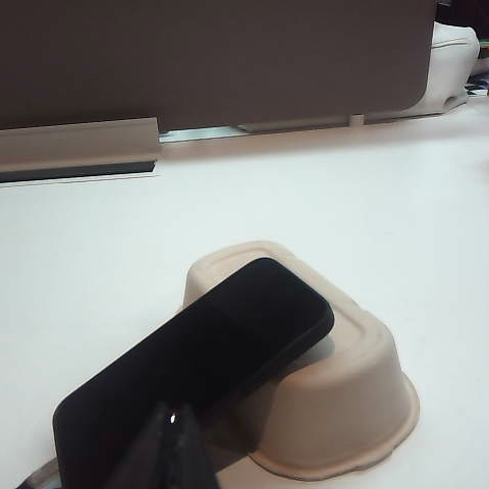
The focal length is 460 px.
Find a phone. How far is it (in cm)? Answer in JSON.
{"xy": [231, 340], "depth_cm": 25.7}
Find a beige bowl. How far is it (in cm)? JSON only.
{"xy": [340, 408], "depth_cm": 24.5}
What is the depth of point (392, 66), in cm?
73.5
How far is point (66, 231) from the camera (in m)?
0.533
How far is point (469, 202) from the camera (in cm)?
51.4
